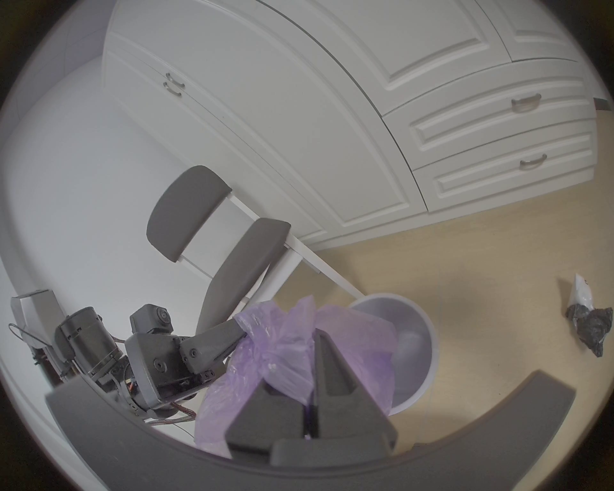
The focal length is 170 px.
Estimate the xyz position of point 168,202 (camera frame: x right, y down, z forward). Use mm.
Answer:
(-537, -171, 514)

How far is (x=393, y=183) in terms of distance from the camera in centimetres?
48.0

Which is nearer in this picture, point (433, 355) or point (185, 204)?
point (433, 355)

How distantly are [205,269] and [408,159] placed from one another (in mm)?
1092

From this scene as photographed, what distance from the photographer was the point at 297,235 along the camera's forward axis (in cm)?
92.2

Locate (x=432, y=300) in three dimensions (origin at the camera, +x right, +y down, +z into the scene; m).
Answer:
(0.381, 0.162, 0.412)

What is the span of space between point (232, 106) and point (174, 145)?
0.46m

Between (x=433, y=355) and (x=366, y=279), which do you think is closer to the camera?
(x=433, y=355)

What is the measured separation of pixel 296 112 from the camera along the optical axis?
0.39 meters

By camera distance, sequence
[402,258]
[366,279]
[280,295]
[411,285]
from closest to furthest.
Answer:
[411,285] → [402,258] → [366,279] → [280,295]

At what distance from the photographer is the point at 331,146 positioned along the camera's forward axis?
45.1 centimetres

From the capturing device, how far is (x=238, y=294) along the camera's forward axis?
1.073 feet

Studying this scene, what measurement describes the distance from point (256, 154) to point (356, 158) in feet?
1.17

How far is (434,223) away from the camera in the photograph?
0.54 meters

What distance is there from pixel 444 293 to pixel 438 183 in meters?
0.34

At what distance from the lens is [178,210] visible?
20.97 inches

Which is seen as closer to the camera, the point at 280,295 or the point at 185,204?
the point at 185,204

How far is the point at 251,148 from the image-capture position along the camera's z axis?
53.8cm

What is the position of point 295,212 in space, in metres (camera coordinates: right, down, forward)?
(-0.050, -0.158, 0.769)

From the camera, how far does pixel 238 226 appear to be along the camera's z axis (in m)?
1.07

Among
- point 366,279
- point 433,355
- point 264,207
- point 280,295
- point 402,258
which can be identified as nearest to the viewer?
point 433,355

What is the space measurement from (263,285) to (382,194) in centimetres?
48.1

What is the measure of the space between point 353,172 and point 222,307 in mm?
534
